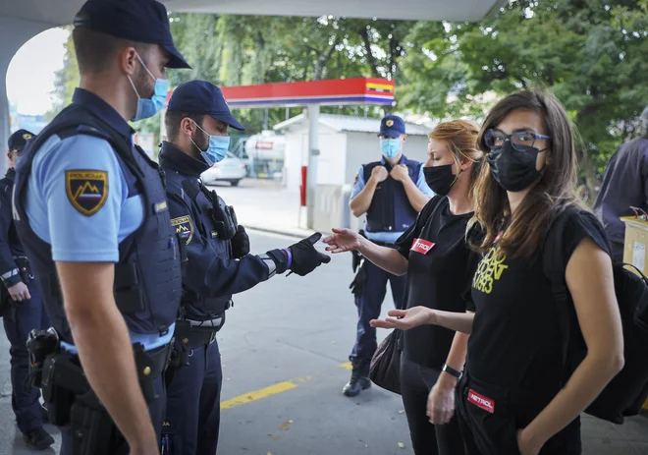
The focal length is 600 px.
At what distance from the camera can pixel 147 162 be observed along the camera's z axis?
71.6 inches

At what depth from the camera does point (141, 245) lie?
1.72 m

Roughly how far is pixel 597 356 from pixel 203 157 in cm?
203

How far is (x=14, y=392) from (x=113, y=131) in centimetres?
291

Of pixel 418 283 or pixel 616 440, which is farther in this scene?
pixel 616 440

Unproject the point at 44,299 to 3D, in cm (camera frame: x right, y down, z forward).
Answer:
(-80, 21, 173)

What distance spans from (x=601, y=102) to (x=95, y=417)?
14.9 m

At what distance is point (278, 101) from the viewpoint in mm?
16109

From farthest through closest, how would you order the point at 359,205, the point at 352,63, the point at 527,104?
the point at 352,63 → the point at 359,205 → the point at 527,104

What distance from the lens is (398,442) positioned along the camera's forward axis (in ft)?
13.3

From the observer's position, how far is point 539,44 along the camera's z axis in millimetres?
14172

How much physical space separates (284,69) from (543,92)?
30.4 m

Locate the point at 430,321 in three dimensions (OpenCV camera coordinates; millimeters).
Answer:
(391, 346, 2199)

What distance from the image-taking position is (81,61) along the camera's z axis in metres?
1.74

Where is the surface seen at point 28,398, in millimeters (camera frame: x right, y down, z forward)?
(-1868, 1082, 3795)

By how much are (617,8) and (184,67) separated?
47.7ft

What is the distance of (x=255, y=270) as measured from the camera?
2732 millimetres

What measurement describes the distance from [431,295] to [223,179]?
28.7 meters

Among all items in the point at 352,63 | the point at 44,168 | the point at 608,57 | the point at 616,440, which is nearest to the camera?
the point at 44,168

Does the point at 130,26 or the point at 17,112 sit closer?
the point at 130,26

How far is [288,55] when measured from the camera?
28.6m

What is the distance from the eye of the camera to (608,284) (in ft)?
5.20

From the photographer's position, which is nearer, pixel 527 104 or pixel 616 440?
pixel 527 104
